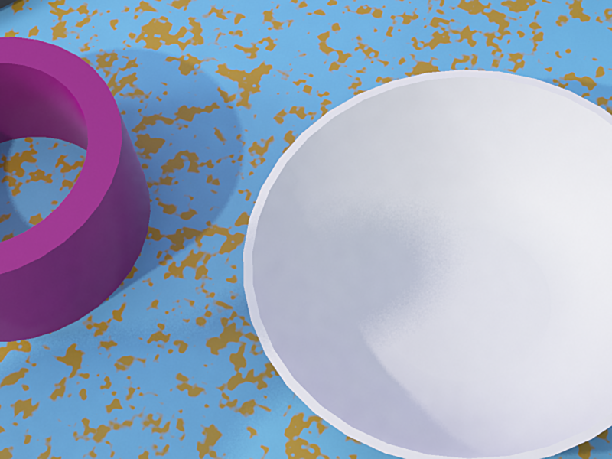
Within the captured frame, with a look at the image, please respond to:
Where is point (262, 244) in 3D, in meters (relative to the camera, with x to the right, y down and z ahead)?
(-0.014, 0.005, 0.419)

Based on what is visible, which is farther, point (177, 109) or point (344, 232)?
point (177, 109)

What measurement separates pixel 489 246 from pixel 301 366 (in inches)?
3.43

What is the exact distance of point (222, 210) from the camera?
468 mm

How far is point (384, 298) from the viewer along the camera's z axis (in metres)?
0.440

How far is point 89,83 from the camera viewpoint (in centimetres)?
44.3

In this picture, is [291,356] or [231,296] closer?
[291,356]

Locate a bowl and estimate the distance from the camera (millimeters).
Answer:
[443,267], 444 millimeters

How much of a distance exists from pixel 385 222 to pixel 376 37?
0.290 feet

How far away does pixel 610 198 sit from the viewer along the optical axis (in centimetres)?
43.1

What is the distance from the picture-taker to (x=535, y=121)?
17.34 inches

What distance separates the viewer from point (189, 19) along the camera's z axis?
0.515 m

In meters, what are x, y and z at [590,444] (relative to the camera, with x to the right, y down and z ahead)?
(0.093, 0.070, 0.411)

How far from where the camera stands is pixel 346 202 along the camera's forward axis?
447mm

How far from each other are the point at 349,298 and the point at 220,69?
0.118 meters

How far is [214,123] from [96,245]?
8.4cm

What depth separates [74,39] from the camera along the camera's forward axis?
0.516m
